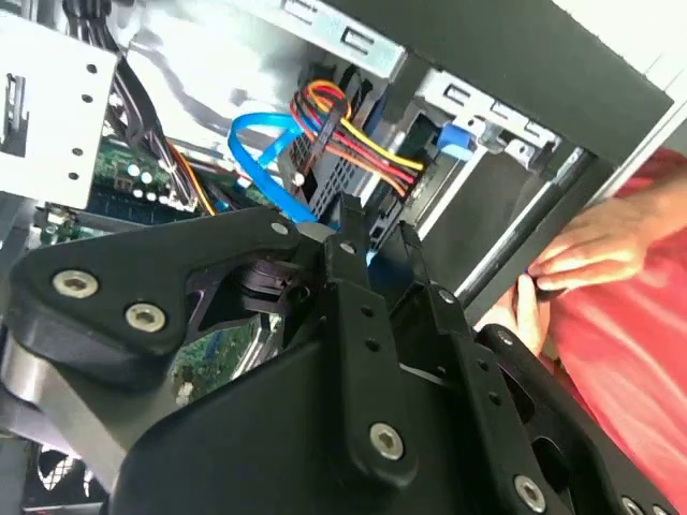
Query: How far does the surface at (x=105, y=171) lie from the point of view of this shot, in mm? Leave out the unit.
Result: 300
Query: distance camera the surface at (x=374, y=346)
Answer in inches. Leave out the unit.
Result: 3.3
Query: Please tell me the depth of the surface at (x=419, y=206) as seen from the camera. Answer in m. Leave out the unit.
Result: 0.217
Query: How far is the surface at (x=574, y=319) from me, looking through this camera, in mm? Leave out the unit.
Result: 676
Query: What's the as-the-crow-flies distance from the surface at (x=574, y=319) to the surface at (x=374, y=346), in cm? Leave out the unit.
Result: 70.3
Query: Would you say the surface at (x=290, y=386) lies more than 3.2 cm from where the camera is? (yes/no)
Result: Yes.
